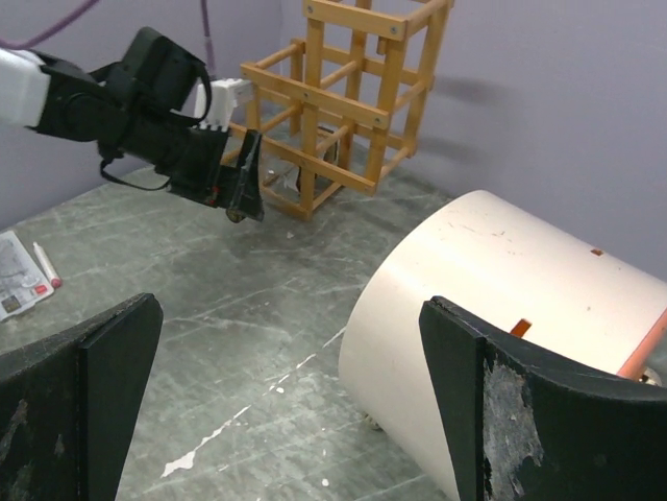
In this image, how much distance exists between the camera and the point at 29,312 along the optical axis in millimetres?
583

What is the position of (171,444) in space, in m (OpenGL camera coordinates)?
(-0.175, -0.208, -0.475)

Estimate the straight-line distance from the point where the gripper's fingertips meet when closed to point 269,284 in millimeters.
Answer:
492

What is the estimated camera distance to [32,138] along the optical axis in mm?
681

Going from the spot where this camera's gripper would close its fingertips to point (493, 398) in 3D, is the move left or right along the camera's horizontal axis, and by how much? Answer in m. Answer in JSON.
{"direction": "right", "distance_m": 0.047}

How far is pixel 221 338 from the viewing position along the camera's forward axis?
569mm

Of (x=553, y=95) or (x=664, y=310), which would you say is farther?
(x=553, y=95)

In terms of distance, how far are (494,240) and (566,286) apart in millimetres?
59

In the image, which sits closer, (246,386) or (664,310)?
(664,310)

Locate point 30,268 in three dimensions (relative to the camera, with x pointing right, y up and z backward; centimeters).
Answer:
(-44.3, -2.7, -63.1)

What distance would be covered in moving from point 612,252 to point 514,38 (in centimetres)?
32.1

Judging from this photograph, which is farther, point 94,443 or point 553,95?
point 553,95

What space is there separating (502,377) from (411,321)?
0.817 feet

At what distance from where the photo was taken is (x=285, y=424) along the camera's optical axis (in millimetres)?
496

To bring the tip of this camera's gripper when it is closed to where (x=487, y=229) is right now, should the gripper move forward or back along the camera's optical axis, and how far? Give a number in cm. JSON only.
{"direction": "forward", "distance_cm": 21.1}

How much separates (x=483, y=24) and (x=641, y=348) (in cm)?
50.3

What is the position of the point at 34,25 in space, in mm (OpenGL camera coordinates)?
(-423, 318, -608)

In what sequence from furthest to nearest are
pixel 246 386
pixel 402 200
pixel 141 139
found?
pixel 402 200 > pixel 246 386 > pixel 141 139

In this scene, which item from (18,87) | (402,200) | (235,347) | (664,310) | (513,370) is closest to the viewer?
(513,370)

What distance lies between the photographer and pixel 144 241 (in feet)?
2.247

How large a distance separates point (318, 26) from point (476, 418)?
1.649 feet

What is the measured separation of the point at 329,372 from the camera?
0.543 meters

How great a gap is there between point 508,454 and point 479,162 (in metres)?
0.698

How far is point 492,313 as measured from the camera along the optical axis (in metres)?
0.314

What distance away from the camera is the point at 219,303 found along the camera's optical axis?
60.8cm

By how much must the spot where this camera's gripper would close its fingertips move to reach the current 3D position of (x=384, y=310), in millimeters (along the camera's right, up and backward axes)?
(52, -28, -199)

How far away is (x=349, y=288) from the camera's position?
0.636m
